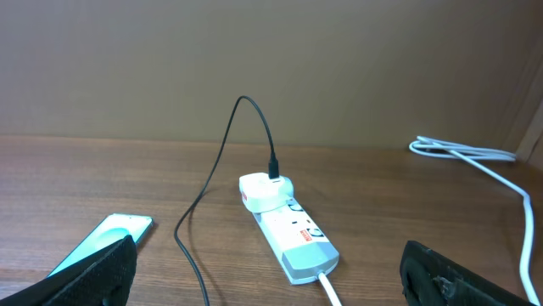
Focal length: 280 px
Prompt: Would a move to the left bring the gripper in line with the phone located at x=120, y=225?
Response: Yes.

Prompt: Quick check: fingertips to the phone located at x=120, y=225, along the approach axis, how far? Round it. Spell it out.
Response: Twenty-two centimetres.

